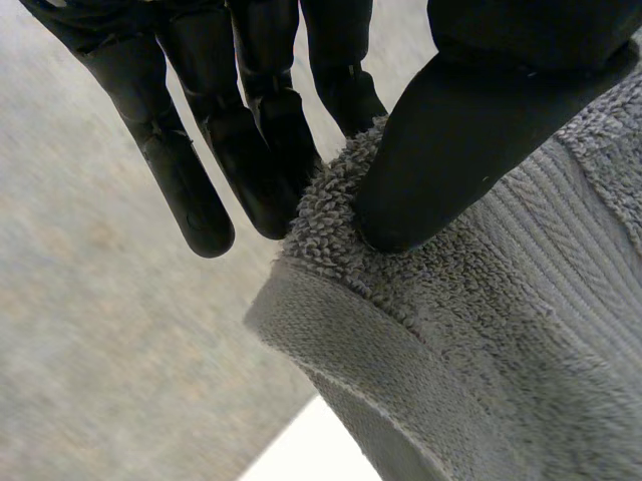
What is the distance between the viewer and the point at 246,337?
0.62m

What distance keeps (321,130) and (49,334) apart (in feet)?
1.71

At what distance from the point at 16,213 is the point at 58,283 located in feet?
0.36

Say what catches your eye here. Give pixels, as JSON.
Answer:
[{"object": "towel", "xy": [502, 341]}]

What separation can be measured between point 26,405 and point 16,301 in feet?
0.46

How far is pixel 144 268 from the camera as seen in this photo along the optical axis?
0.58 meters

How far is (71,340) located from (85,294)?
0.07 metres

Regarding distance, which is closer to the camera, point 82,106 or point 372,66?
point 82,106

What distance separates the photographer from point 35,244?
0.54 m

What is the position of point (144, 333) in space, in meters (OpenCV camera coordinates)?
(-0.261, 0.132, 0.578)

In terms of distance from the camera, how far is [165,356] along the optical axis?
583mm

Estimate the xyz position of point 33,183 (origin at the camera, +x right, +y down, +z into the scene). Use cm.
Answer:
(-40.6, -8.5, 54.9)

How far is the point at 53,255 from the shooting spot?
550 millimetres

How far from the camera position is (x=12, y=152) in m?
0.54

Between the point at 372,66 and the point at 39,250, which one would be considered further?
the point at 372,66

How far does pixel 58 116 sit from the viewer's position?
0.56 meters

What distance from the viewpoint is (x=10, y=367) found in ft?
1.72

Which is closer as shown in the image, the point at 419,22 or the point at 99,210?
the point at 99,210
